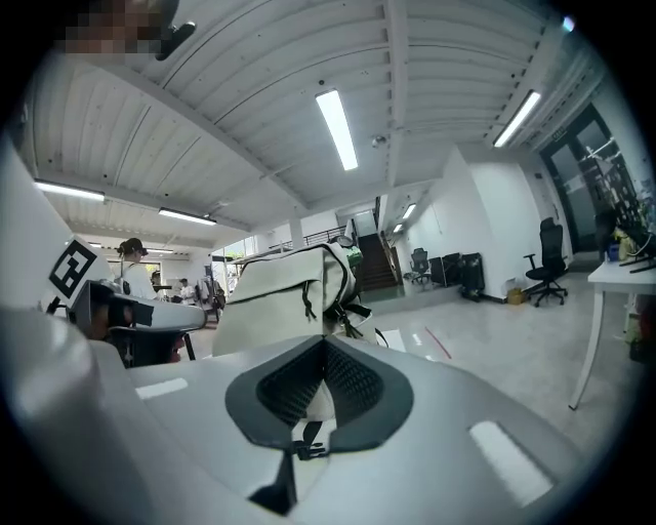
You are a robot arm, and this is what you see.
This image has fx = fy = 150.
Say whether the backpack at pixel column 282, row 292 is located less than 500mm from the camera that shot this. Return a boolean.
true
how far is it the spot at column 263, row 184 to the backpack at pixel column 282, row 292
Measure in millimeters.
2801mm
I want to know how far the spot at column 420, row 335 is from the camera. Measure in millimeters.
1782mm
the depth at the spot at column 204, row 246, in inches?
156.4in
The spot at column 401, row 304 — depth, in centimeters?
303.2cm
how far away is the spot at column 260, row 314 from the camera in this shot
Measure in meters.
0.268m
